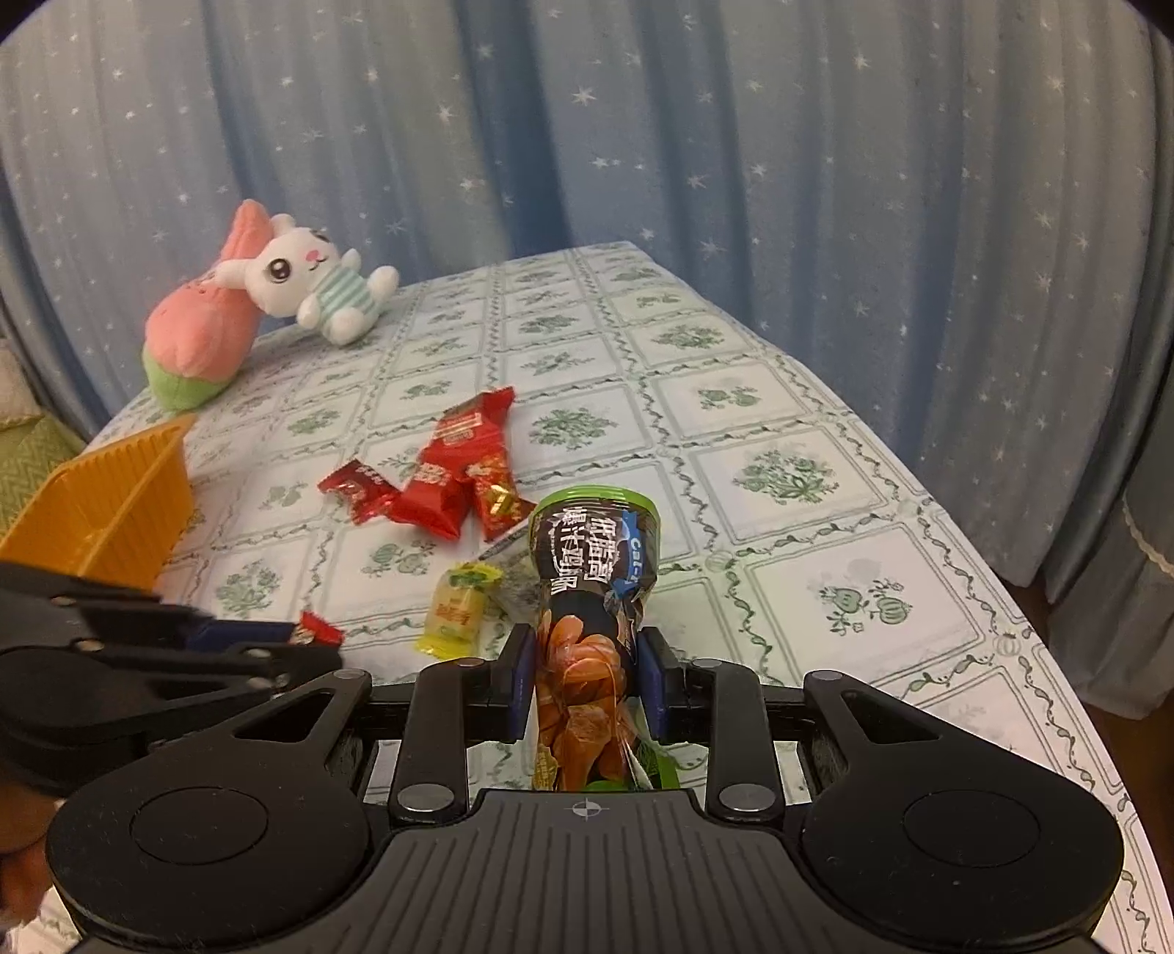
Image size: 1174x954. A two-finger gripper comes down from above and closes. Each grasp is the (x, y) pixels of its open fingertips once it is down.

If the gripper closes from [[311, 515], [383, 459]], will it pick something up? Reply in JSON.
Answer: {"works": true}

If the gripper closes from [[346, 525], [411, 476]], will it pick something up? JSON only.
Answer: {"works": false, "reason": "slips"}

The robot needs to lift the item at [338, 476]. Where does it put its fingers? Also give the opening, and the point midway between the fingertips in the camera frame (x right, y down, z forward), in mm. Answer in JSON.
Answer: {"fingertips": [[329, 514], [390, 467]], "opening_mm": 49, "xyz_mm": [-134, -11, 310]}

